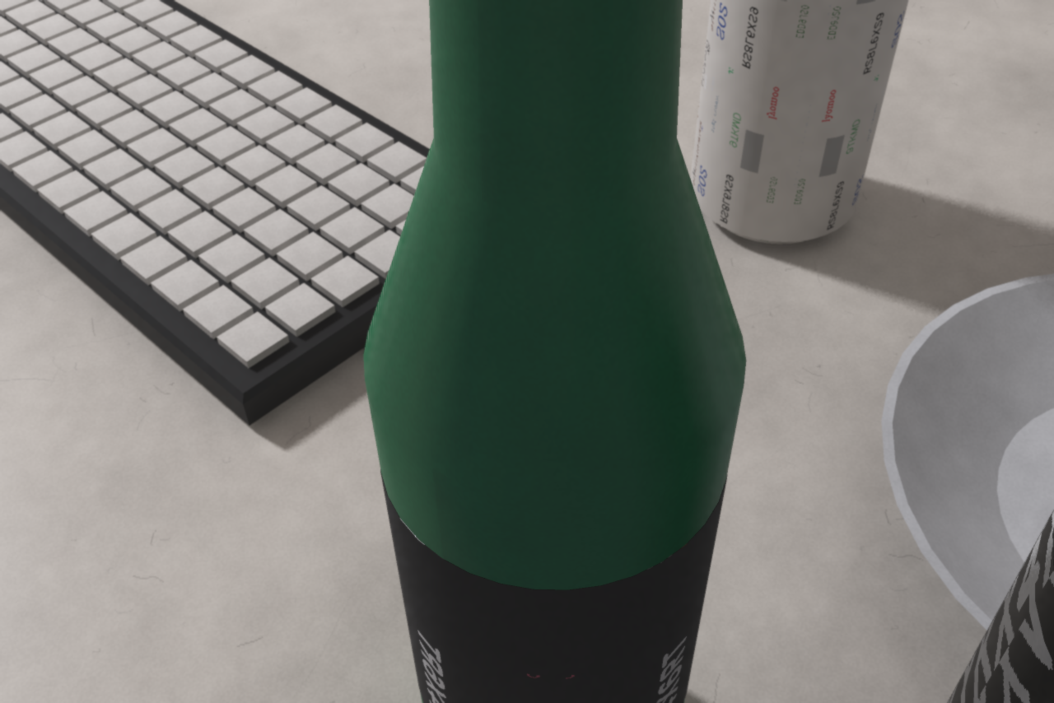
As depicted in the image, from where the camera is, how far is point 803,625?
11.48 inches

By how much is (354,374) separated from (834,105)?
17.9 cm

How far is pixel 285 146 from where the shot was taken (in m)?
0.420

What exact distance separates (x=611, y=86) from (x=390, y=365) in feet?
0.182

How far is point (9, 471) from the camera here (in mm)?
332

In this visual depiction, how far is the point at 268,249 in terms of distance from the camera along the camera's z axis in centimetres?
37.9

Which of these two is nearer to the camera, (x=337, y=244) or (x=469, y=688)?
(x=469, y=688)

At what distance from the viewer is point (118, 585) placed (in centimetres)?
30.3

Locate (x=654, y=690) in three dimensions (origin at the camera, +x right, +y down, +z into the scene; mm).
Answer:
(24, 63, 204)

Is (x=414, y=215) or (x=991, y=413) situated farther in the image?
(x=991, y=413)

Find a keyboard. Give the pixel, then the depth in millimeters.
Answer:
(201, 188), 402 millimeters

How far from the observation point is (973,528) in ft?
0.987

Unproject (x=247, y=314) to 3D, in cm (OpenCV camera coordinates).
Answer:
(-9.1, -1.2, 35.7)

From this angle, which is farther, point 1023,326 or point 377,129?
point 377,129

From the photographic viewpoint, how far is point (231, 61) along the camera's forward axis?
0.466 metres

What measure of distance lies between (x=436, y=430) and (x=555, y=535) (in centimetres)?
2.3

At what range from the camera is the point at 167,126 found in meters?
0.436
